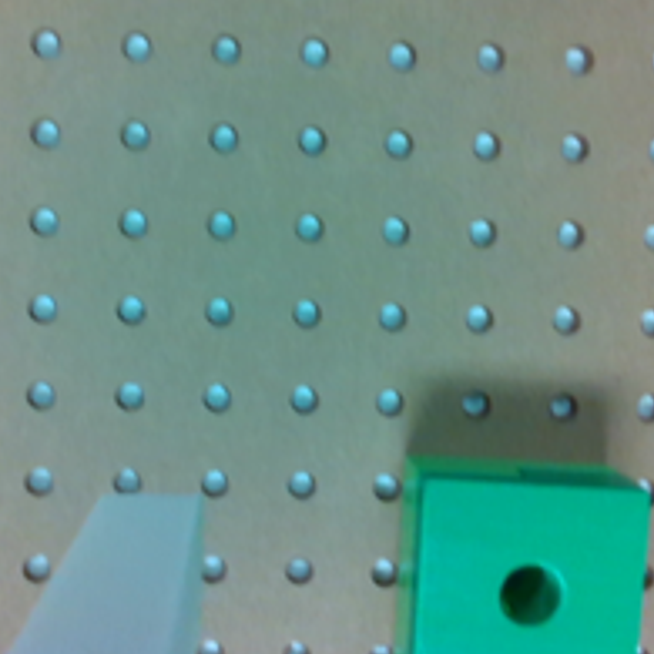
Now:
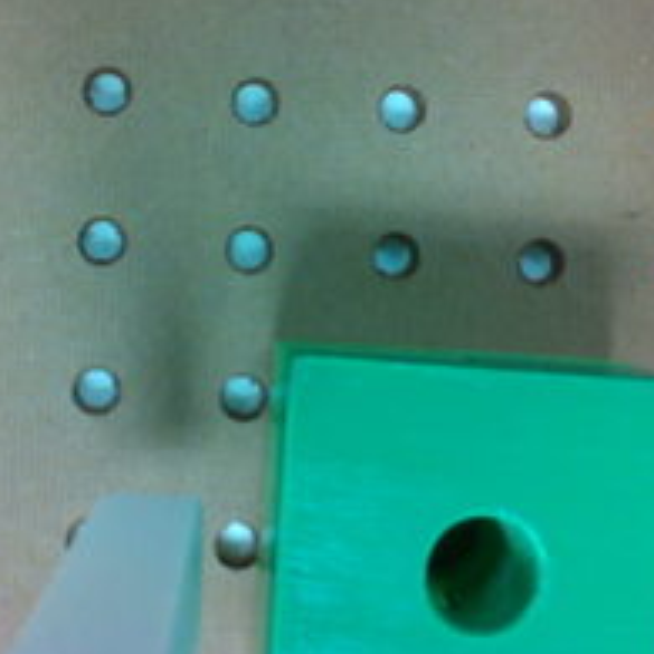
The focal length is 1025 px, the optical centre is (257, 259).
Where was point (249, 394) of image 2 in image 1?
[389, 483]
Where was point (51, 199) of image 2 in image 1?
[276, 376]
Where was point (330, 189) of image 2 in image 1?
[437, 366]
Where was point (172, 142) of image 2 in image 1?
[345, 341]
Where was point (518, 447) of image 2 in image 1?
[548, 529]
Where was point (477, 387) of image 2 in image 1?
[526, 497]
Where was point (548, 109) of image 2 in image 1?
[567, 314]
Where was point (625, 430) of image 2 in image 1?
[607, 520]
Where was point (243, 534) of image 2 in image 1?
[386, 566]
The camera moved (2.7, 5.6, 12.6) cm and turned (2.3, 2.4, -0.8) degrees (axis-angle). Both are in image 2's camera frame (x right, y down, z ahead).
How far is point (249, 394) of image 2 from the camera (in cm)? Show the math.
Match in image 1: (389, 483)
Lens distortion: small
Corrected for the turn = (389, 483) rotated by (-2.3, -2.4, 0.8) degrees = (343, 527)
Parallax in y = 527 - 394 = 133 px
Pixels from centre = 527 - 259 = 268 px
Depth = (focal length * move down - pixels from centre * move ahead) / parallax = (1025 * 5.6 - 268 * 12.6) / 133 = (5740 - 3376.8) / 133 = 2363.2 / 133 = 17.8 cm
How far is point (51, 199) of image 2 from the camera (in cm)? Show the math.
Match in image 1: (276, 376)
Lens distortion: small
Corrected for the turn = (276, 376) rotated by (-2.3, -2.4, 0.8) degrees = (231, 418)
Parallax in y = 418 - 199 = 219 px
Pixels from centre = 418 - 259 = 159 px
Depth = (focal length * move down - pixels from centre * move ahead) / parallax = (1025 * 5.6 - 159 * 12.6) / 219 = (5740 - 2003.4) / 219 = 3736.6 / 219 = 17.1 cm
